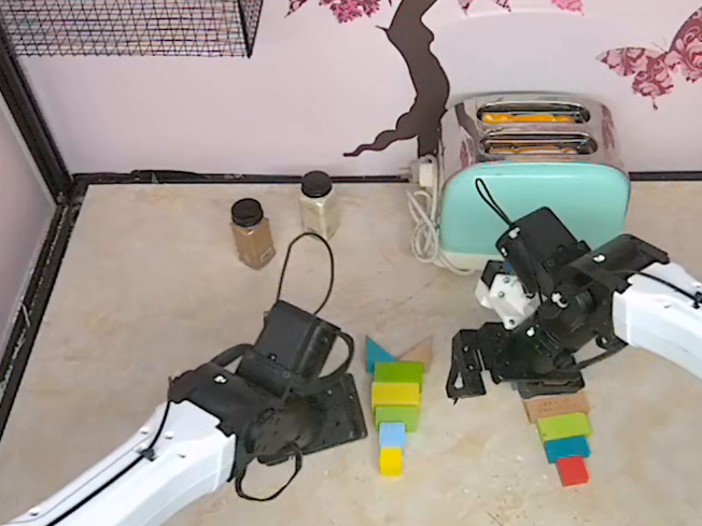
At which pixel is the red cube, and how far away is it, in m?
(573, 471), 0.927 m
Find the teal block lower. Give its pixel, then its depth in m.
(558, 449), 0.943 m
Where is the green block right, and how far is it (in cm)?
(549, 426), 96.0 cm
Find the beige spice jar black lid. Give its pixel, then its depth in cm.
(319, 197), 109.6 cm
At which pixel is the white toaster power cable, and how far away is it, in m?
(426, 235), 1.081 m
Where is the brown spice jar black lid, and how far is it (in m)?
(256, 251), 1.096 m
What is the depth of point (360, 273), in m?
1.125
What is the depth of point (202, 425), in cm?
56.7
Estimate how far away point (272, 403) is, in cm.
60.1
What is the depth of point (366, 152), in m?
1.247
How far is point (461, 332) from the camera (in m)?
0.796
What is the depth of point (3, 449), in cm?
96.6
